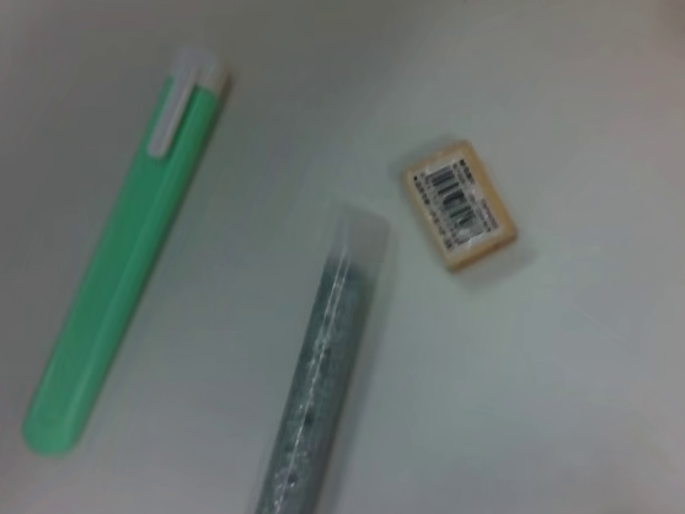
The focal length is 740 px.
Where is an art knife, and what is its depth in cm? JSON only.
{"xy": [101, 300], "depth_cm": 21.7}
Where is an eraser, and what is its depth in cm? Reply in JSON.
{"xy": [463, 205], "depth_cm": 21.0}
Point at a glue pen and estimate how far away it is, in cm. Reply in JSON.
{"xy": [306, 418], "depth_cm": 20.1}
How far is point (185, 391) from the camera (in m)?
0.218
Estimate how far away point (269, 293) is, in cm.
22.0
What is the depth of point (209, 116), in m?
0.224
